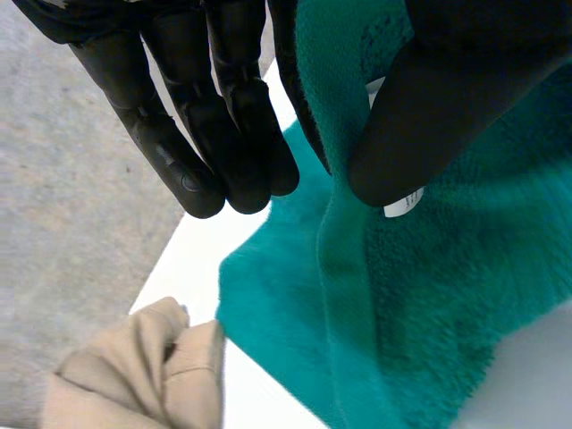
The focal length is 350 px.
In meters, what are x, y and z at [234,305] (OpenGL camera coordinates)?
(-0.039, -0.066, -0.264)

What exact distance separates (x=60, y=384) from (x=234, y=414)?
109 mm

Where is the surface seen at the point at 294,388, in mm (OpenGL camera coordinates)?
(4, -91, -186)

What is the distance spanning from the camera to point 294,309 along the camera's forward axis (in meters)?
0.22

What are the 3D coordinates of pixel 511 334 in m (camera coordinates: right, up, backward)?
(0.082, -0.043, -0.127)

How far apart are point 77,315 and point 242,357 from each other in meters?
0.35

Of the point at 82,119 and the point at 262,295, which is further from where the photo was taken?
the point at 82,119

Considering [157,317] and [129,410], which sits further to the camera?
[157,317]

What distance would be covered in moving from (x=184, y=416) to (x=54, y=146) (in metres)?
0.39

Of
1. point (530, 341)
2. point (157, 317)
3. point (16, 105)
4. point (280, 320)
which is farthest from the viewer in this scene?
point (16, 105)

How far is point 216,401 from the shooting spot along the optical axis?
0.22 metres

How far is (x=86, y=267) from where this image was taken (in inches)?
18.63

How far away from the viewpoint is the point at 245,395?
0.694 ft

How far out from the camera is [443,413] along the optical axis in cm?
12.7

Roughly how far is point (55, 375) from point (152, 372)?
0.194 feet

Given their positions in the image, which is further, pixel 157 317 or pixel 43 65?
pixel 43 65

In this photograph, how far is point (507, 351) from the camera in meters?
0.12

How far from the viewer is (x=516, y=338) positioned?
4.90 inches

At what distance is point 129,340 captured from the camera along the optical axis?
0.857 ft

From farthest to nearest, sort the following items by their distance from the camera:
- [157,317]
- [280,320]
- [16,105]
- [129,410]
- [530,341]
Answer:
[16,105] > [157,317] > [280,320] > [129,410] > [530,341]

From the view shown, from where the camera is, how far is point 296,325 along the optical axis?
0.689ft

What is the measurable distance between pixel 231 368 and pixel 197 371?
2.2 centimetres

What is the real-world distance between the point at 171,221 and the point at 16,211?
18.7 centimetres
